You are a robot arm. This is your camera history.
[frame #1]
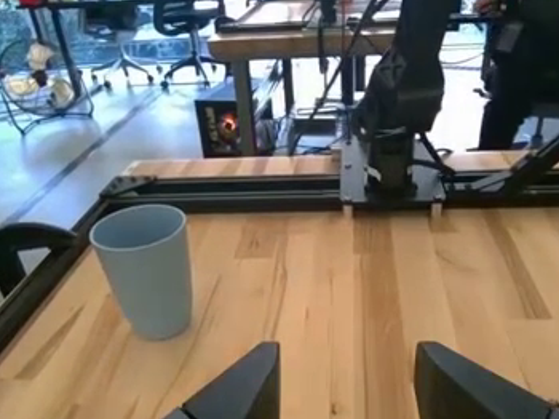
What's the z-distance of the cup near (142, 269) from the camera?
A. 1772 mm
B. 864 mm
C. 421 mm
C. 421 mm
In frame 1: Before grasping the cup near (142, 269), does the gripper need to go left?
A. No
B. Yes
B. Yes
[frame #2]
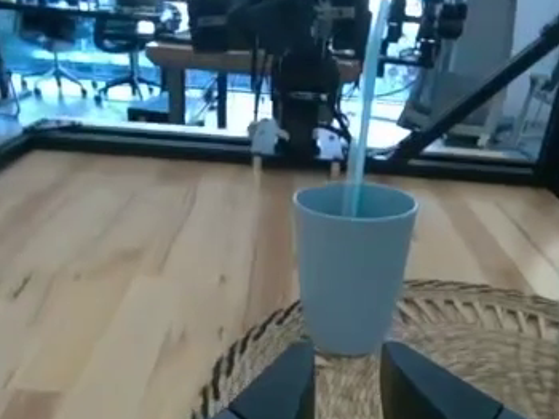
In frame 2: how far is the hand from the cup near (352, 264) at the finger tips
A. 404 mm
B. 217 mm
B. 217 mm
